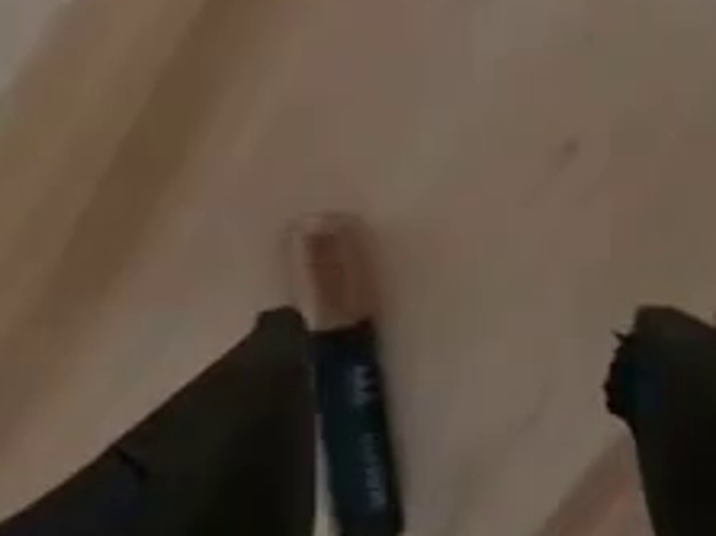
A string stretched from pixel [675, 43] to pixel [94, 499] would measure 94 millimetres.
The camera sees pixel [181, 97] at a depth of 134 millimetres.
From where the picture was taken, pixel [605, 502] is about 145 millimetres away.
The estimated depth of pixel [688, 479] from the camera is 89 millimetres.
